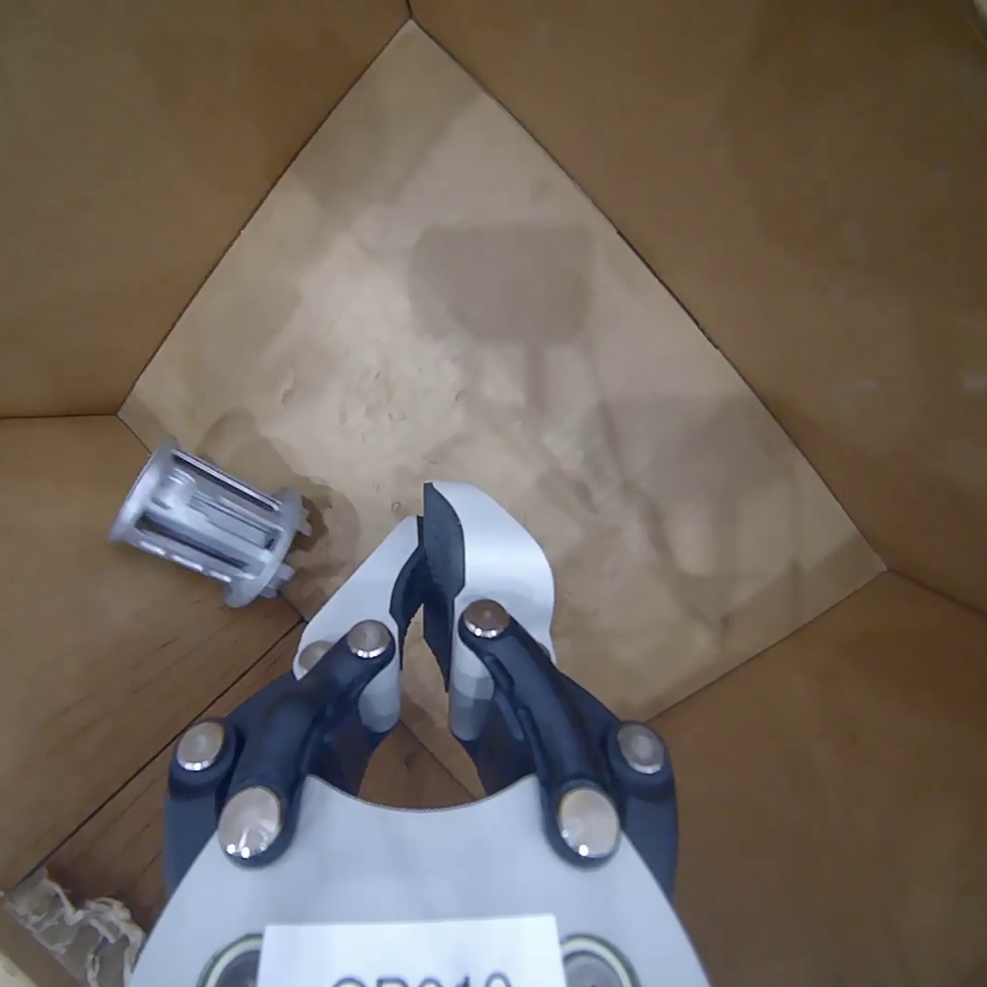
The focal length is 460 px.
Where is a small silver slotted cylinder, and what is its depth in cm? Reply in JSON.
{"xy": [207, 524], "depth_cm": 16.9}
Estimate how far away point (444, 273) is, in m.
0.19
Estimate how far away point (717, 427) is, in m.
0.18
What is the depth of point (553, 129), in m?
0.15
